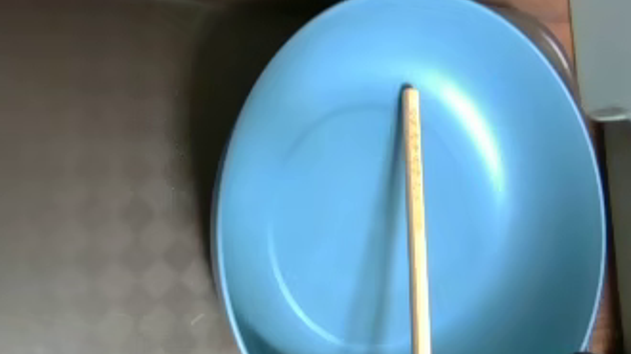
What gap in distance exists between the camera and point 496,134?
12.93 inches

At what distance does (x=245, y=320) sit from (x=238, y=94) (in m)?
0.098

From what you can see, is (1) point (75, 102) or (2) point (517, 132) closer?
(1) point (75, 102)

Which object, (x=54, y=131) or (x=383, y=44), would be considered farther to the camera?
(x=383, y=44)

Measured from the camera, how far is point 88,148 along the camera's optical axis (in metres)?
0.241

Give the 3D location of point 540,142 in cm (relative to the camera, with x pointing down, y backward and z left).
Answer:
(-1.7, -32.1, -11.1)

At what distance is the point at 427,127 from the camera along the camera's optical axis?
1.061 feet

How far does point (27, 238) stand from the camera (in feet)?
0.748

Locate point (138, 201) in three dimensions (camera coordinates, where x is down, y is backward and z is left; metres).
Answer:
(0.010, -0.250, 0.073)

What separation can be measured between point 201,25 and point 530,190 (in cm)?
18.5

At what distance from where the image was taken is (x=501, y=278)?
1.071ft

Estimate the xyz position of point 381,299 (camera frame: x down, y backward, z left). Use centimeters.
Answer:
(5.9, -30.4, -3.1)

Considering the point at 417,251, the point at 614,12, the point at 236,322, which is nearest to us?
the point at 236,322

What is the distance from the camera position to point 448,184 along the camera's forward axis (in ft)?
1.080

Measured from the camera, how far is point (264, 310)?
267mm

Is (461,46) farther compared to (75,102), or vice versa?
(461,46)

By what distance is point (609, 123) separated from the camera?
1.243 feet

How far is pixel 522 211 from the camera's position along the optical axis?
1.080 ft

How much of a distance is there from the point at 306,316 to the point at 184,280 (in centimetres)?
6.0

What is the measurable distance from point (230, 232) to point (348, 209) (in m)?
0.075

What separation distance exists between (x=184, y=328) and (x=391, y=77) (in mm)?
152

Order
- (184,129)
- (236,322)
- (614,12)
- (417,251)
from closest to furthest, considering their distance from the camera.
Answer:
(236,322)
(184,129)
(417,251)
(614,12)

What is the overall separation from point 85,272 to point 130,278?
0.061 ft
